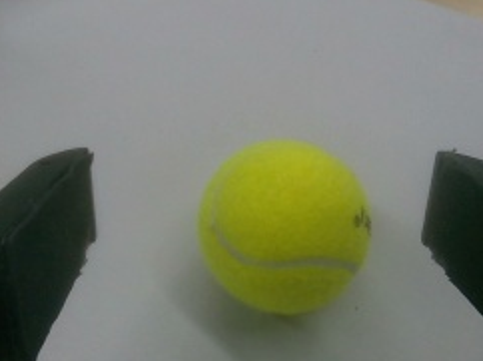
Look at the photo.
### need width of the ball
About 6.1cm.

### Quick one: depth of the ball?
About 14.0cm.

